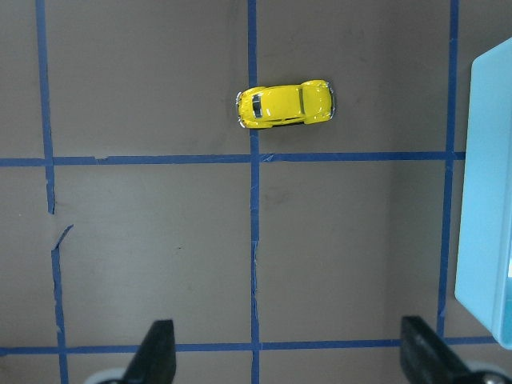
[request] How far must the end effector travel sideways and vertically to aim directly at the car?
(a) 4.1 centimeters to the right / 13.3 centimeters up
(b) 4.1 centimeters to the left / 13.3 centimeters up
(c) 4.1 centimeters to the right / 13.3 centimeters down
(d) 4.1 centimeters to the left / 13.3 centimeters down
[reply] a
